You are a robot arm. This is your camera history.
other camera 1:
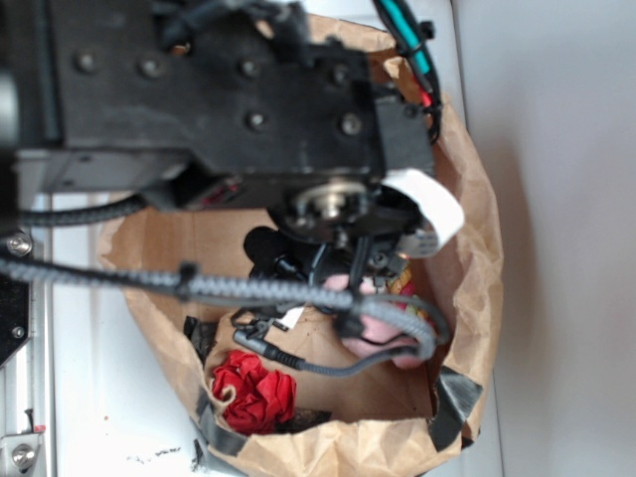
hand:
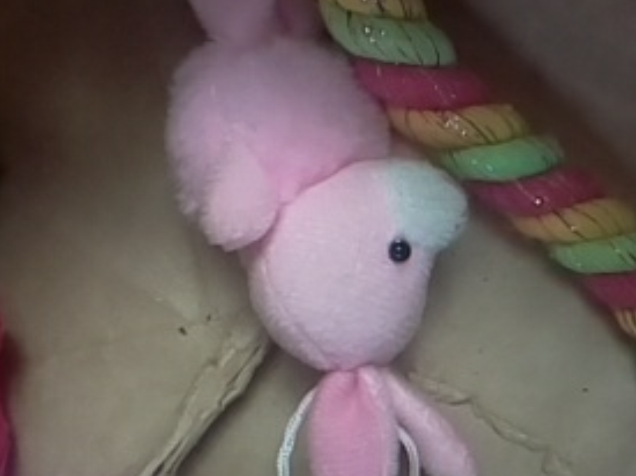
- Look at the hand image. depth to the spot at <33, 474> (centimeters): 16.7
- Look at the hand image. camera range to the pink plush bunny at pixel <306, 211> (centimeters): 13.6
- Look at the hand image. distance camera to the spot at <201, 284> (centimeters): 17.4
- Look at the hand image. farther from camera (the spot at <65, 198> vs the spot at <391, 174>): spot at <65, 198>
